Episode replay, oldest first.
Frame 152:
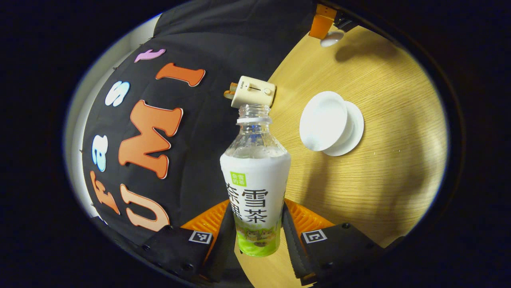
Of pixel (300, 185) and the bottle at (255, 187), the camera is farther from pixel (300, 185).
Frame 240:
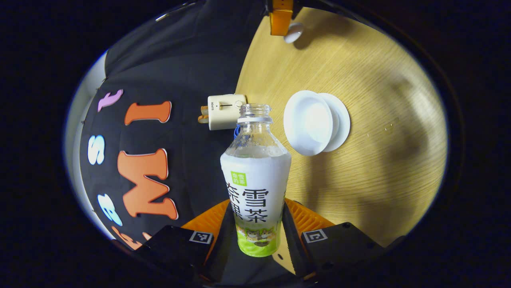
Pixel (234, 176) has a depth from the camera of 3in.
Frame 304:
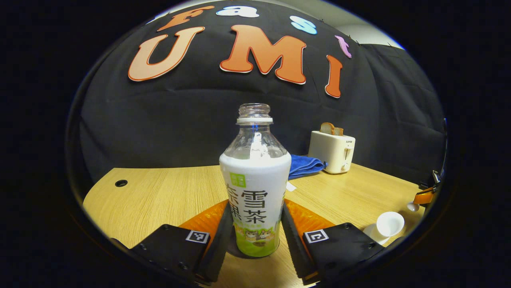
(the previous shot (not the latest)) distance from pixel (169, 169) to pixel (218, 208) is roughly 21in
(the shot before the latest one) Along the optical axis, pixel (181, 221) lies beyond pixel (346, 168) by 10in.
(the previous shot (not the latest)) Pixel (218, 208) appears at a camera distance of 5in.
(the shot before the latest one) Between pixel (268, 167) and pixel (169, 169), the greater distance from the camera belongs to pixel (169, 169).
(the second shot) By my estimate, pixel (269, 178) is 3in from the camera.
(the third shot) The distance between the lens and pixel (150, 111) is 13in.
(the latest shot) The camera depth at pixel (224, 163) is 4in.
